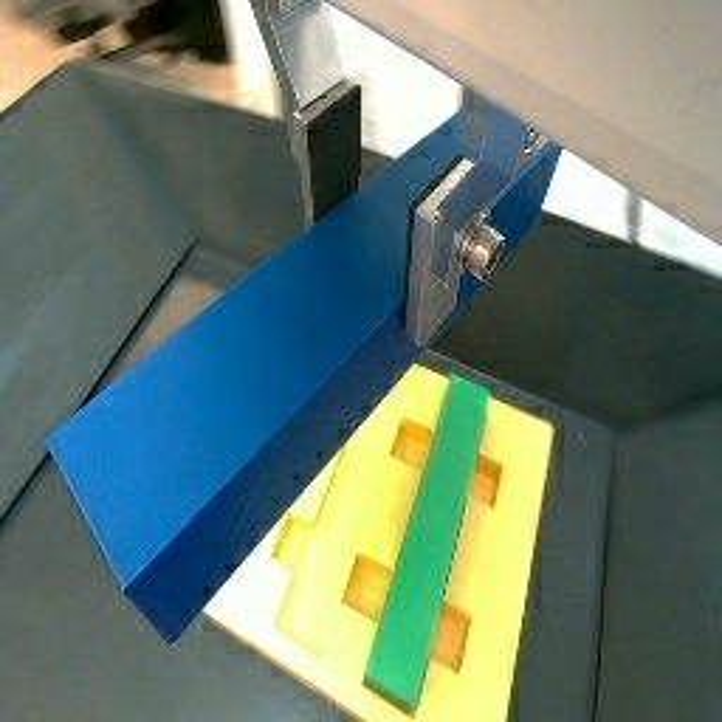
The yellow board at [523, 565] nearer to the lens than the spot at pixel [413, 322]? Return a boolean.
false

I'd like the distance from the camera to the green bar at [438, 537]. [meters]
0.331 m

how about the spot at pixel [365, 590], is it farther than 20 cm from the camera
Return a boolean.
true

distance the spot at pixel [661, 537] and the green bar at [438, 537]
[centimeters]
20.0 cm

